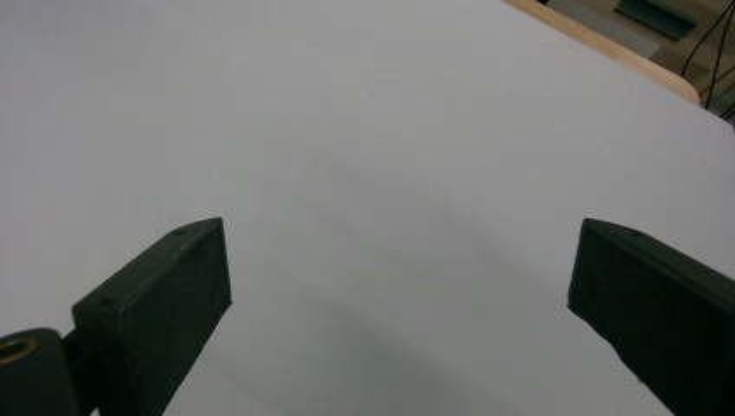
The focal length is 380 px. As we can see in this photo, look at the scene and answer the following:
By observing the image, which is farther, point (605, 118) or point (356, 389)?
point (605, 118)

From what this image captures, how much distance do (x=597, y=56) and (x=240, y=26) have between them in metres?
0.289

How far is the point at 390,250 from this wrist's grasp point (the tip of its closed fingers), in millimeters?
53

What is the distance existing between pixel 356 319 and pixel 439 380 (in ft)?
0.123

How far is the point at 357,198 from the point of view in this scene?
0.175 meters

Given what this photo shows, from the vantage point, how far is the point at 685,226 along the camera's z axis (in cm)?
22.1

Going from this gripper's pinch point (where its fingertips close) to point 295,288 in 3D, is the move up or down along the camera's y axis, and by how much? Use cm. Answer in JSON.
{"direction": "down", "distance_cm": 2.4}

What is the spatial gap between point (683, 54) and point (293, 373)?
1369mm

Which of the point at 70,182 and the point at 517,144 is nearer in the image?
the point at 70,182

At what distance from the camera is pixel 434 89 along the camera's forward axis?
0.236m

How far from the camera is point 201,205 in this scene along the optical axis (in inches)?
6.06

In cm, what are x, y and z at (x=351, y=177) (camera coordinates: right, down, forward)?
(-0.8, -1.4, 18.1)

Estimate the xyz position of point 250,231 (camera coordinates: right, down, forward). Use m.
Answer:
(-0.047, 0.010, 0.153)

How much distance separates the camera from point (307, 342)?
134 millimetres

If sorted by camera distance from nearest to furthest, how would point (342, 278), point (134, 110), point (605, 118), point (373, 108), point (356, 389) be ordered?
point (356, 389) → point (342, 278) → point (134, 110) → point (373, 108) → point (605, 118)

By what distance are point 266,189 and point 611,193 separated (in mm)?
196

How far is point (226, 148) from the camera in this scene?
17.3 cm

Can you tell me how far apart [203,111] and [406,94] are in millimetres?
114

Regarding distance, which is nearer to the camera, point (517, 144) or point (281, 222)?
point (281, 222)

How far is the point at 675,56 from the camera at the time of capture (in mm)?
1072

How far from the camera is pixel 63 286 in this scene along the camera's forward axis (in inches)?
4.92

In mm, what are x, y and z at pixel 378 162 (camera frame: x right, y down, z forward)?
(6, -23, 191)

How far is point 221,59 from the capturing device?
0.205 metres

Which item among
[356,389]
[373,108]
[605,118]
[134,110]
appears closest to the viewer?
[356,389]

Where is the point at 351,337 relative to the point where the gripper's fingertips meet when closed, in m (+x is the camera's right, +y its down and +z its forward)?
(-0.015, 0.041, 0.026)

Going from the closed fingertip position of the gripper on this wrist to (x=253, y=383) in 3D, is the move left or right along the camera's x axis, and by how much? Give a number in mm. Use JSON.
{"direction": "left", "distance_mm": 46}

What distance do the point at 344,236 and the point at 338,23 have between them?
164mm
